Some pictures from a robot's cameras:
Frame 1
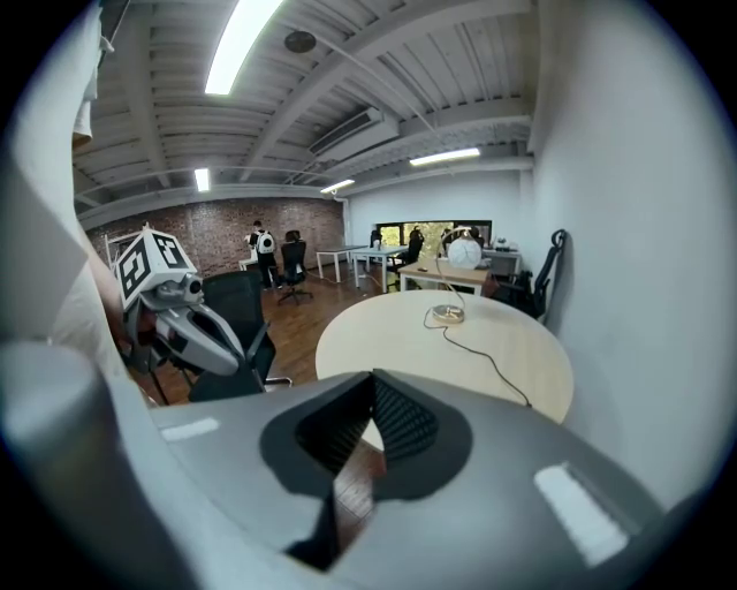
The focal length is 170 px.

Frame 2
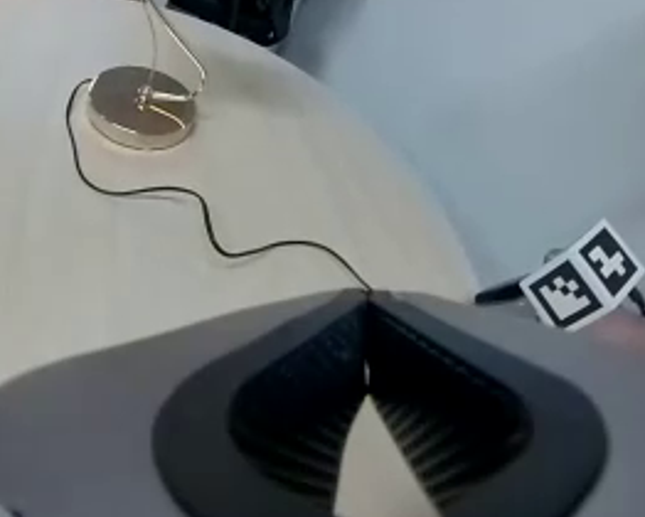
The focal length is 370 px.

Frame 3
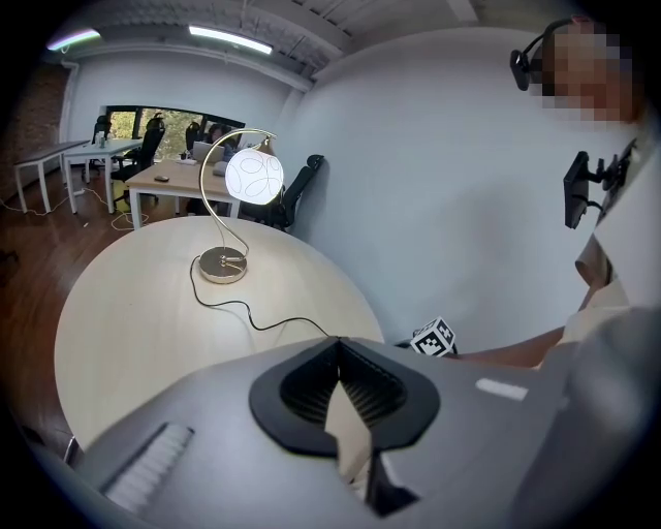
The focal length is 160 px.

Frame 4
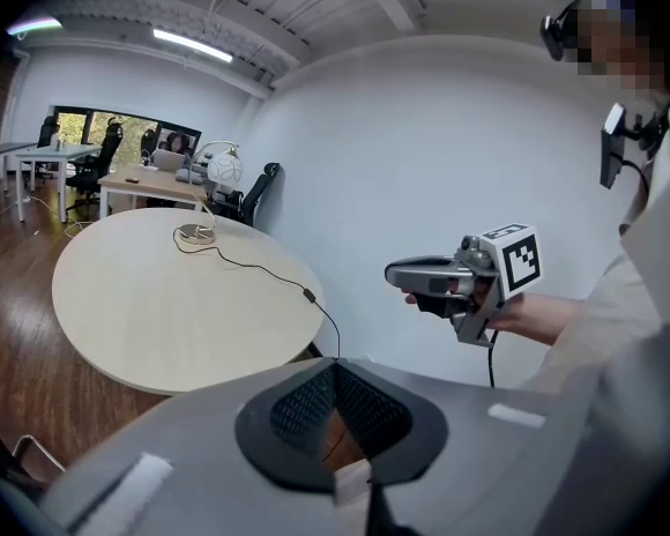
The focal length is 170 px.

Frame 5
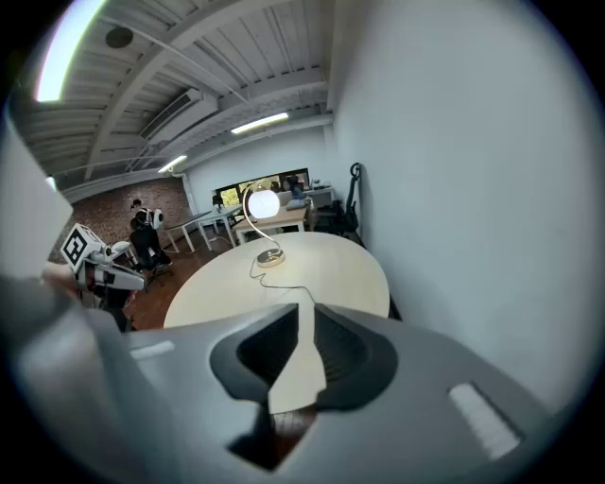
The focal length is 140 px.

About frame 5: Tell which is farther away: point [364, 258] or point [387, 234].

Point [387, 234]

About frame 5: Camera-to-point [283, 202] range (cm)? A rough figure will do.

210 centimeters

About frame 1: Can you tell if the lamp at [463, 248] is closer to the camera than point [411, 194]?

Yes

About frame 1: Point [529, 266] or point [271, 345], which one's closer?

Point [271, 345]

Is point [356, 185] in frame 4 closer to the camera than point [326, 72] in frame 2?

Yes

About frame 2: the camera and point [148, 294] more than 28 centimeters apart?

Yes

